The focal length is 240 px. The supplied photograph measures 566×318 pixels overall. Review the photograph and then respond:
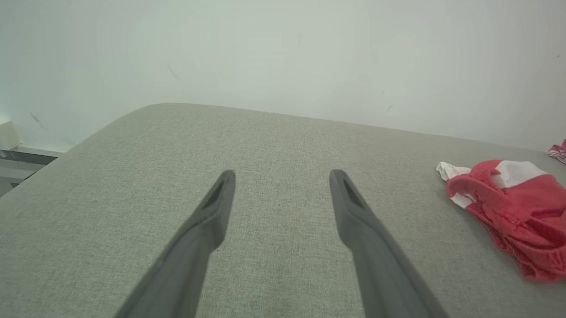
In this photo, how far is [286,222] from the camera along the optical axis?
0.238 meters

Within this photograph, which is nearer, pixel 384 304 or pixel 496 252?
pixel 384 304

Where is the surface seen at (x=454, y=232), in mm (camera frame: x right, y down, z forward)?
(184, 80, 247)

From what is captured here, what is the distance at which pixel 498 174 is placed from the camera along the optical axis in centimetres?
26.9

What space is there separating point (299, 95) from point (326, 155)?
34.3 centimetres

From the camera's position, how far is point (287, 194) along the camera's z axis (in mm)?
270

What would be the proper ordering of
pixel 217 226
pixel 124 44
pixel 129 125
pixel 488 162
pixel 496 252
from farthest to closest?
pixel 124 44 > pixel 129 125 > pixel 488 162 > pixel 496 252 > pixel 217 226

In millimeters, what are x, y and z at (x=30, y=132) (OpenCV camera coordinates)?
(-813, -87, 712)

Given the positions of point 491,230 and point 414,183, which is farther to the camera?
point 414,183

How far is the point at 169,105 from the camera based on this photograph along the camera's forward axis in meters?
0.501

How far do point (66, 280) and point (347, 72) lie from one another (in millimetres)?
638

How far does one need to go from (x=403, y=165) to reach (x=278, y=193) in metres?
0.201

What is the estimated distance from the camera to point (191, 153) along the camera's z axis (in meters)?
0.322

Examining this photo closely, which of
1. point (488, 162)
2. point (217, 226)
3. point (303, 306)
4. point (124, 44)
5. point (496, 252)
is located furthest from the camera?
point (124, 44)

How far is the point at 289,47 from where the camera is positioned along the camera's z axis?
590 millimetres

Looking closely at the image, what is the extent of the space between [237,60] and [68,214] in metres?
0.502

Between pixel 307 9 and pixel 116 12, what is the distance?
0.455 metres

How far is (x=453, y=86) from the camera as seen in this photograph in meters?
0.622

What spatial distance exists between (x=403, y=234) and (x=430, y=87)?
0.538 metres

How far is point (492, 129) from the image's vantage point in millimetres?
675

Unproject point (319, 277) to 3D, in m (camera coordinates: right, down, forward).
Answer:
(0.031, 0.101, 0.197)

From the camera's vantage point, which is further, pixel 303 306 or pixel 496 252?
pixel 496 252

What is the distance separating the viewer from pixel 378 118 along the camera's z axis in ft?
2.202
